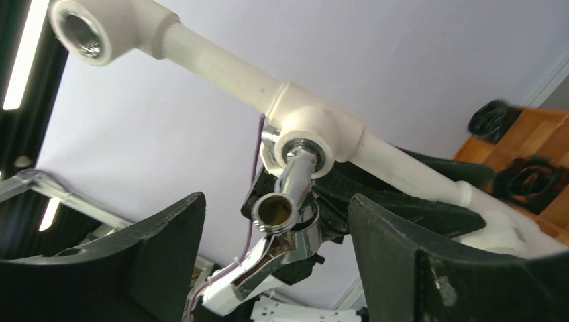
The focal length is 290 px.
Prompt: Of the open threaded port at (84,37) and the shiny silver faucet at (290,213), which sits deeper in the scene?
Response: The open threaded port.

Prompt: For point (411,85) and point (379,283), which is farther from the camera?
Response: Point (411,85).

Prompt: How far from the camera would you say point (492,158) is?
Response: 56.8 cm.

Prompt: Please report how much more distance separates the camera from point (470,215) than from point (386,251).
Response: 9.6 cm.

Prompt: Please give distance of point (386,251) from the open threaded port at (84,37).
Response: 19.4 cm.

